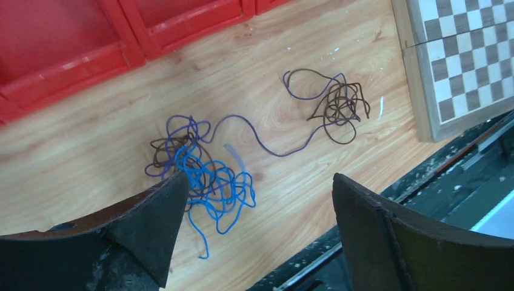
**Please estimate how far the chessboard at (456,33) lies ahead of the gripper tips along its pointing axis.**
29.8 cm.

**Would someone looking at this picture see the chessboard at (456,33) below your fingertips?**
No.

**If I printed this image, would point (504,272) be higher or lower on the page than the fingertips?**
Lower.

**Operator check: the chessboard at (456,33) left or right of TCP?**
Right.

